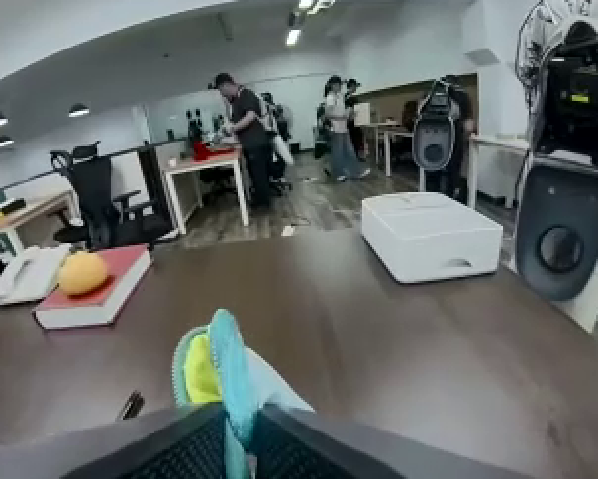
In the actual world, point (258, 181) is how far from point (117, 121)?
[A] 1.52 m [B] 3.16 m [C] 0.73 m [D] 0.35 m
-> [B]
Would point (381, 216) be more than 0.3 m from the camera in this shot?
[A] Yes [B] No
-> [A]
what is the distance from camera to point (117, 121) minus the distance to point (258, 181)
[A] 0.98 m [B] 2.55 m [C] 1.58 m
-> [A]
From the camera's point of view, is point (123, 258) more than 1 m away?
[A] Yes [B] No
-> [B]
Depth estimate for point (385, 416), please.
[A] 0.28 m [B] 0.49 m [C] 0.84 m
-> [A]
Say whether point (329, 220) is located less than 2 m from the camera that shot this.
[A] Yes [B] No
-> [B]
the depth at point (484, 86)?
[A] 6.32 m [B] 2.90 m [C] 13.79 m [D] 1.33 m
-> [B]
